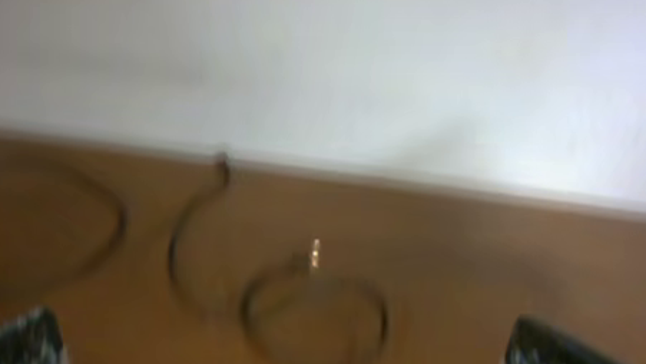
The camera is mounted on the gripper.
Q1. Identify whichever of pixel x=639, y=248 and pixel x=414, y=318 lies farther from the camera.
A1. pixel x=639, y=248

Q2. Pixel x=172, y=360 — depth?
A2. 40.3cm

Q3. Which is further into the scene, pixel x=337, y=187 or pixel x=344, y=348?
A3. pixel x=337, y=187

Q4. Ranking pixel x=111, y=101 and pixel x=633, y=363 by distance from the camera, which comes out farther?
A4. pixel x=111, y=101

